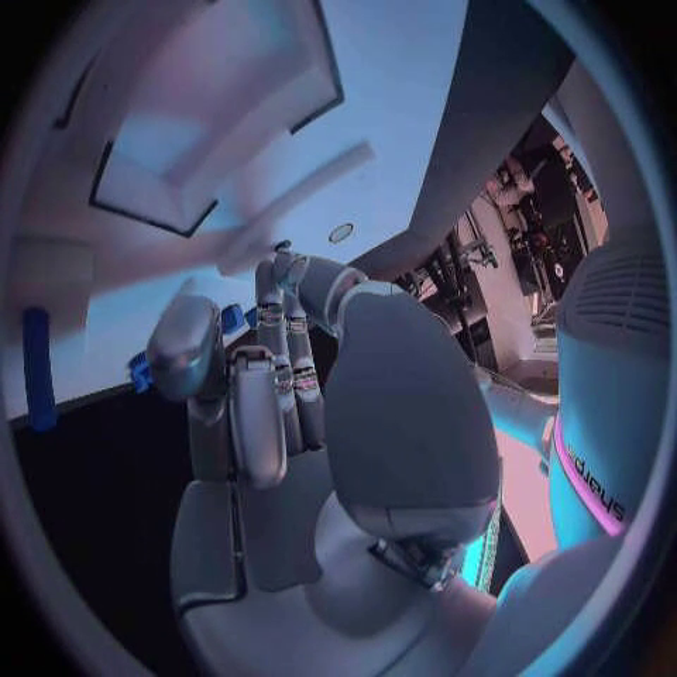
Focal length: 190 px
The distance from the camera to pixel (226, 310) comes out to 16 cm.
In the comparison between pixel (435, 260) and pixel (366, 196), the closer to the camera is pixel (366, 196).
Pixel (367, 253) is at a depth of 25 cm.
Between pixel (206, 270) and pixel (413, 230), the object deeper in the scene is pixel (413, 230).
Pixel (368, 200) is at a depth of 13 cm.
